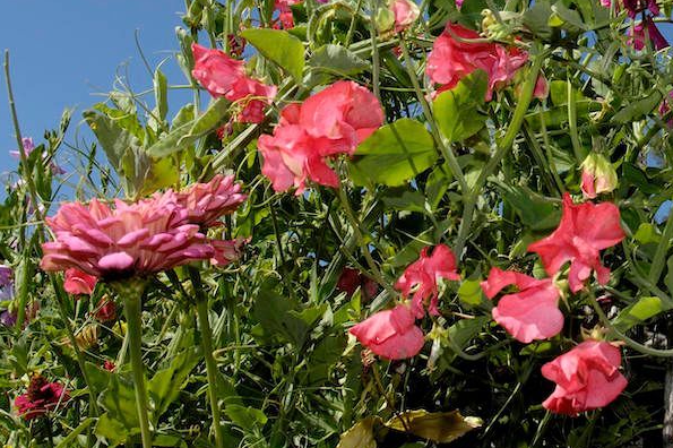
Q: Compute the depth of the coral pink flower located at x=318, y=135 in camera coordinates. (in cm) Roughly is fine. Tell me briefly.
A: The depth is 63 centimetres.
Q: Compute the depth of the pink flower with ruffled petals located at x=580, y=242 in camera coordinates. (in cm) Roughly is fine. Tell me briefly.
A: The depth is 64 centimetres.
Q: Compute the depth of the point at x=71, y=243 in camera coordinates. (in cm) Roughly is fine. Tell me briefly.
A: The depth is 59 centimetres.
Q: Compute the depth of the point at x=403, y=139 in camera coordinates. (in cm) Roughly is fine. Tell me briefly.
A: The depth is 66 centimetres.
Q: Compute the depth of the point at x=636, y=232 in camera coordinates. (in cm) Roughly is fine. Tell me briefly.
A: The depth is 72 centimetres.
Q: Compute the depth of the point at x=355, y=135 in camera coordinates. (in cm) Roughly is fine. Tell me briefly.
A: The depth is 64 centimetres.
